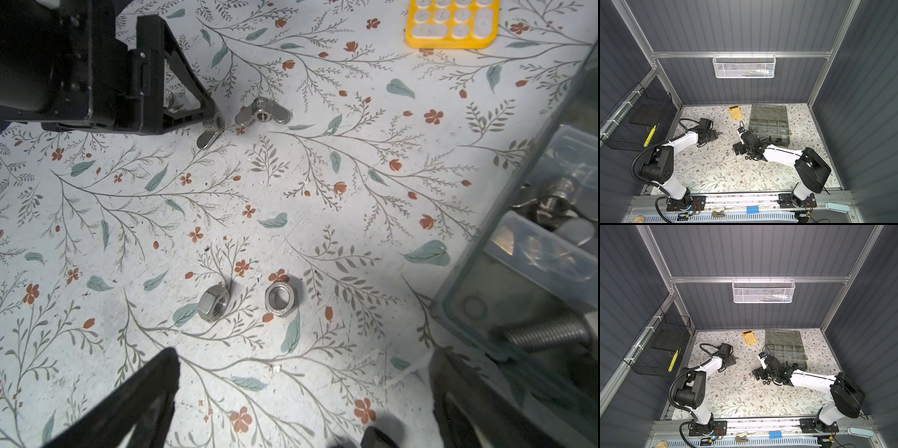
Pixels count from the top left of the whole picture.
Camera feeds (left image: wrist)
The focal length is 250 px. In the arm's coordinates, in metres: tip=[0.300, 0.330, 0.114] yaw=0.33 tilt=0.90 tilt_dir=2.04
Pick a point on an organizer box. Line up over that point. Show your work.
Organizer box: at (503, 295)
Going straight down, the gripper lands at: (327, 350)
Error right in the image ≈ 0.126 m
Error up in the image ≈ 0.033 m
Image right, in the arm's axes = (cos(yaw), sin(yaw)) = (cos(0.33), sin(0.33)) = (0.946, 0.324)
Image up, in the arm's axes = (-sin(yaw), cos(yaw)) = (-0.324, 0.946)
Move = error right × image right + error up × image up = 0.126 × (0.946, 0.324) + 0.033 × (-0.324, 0.946) = (0.109, 0.072) m
Target = tip + move = (0.300, 0.330) + (0.109, 0.072) = (0.409, 0.402) m
Length of the move = √(0.109² + 0.072²) = 0.131 m
Lined up to begin with (within 0.02 m)? 0.131 ≥ 0.02, so no
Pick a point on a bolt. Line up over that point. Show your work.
Bolt: at (548, 333)
Going straight down, the gripper lands at: (327, 350)
Error right in the image ≈ 0.136 m
Error up in the image ≈ 0.009 m
Image right, in the arm's axes = (cos(yaw), sin(yaw)) = (cos(0.33), sin(0.33)) = (0.946, 0.324)
Image up, in the arm's axes = (-sin(yaw), cos(yaw)) = (-0.324, 0.946)
Move = error right × image right + error up × image up = 0.136 × (0.946, 0.324) + 0.009 × (-0.324, 0.946) = (0.126, 0.053) m
Target = tip + move = (0.300, 0.330) + (0.126, 0.053) = (0.426, 0.383) m
Length of the move = √(0.126² + 0.053²) = 0.137 m
Lined up to begin with (within 0.02 m)? 0.137 ≥ 0.02, so no
